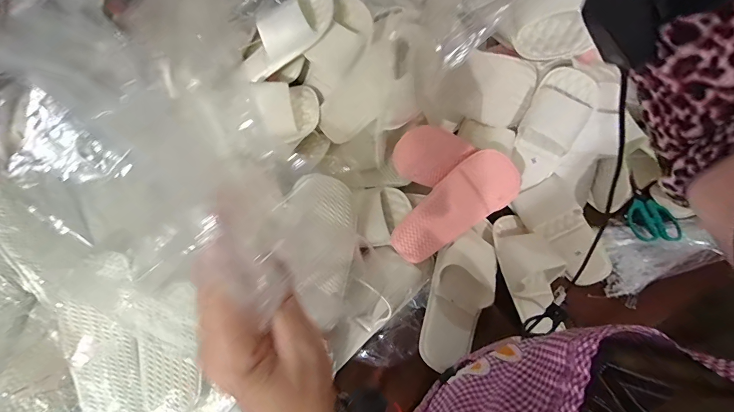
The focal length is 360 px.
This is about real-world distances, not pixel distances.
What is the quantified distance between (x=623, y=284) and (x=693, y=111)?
1.478 ft

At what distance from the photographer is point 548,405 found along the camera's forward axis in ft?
0.883

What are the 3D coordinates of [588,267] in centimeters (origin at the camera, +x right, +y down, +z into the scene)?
(39.5, 11.0, 64.4)

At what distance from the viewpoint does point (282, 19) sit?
583 millimetres

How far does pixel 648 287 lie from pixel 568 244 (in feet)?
0.472

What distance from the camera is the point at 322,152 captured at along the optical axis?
0.650m

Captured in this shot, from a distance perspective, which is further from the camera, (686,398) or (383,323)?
(383,323)

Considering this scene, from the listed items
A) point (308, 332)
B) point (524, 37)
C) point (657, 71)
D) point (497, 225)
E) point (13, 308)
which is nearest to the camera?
point (308, 332)

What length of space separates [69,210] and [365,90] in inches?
18.70

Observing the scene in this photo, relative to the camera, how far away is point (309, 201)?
1.764 feet

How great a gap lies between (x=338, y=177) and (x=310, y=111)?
6.43 inches

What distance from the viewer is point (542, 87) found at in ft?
2.009

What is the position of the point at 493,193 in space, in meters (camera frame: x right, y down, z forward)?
(0.205, -0.020, 0.585)

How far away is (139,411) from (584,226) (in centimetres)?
73.9

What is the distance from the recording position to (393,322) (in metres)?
0.574

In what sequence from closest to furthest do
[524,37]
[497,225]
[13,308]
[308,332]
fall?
[308,332]
[13,308]
[524,37]
[497,225]

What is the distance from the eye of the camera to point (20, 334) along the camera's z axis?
1.497ft

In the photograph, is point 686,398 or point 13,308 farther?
point 13,308

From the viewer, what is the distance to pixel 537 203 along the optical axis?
66.8cm

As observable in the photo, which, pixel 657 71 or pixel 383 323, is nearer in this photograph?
pixel 657 71

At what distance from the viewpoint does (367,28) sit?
60.7cm

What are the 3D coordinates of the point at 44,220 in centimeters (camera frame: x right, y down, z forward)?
(-44.5, 2.0, 49.9)
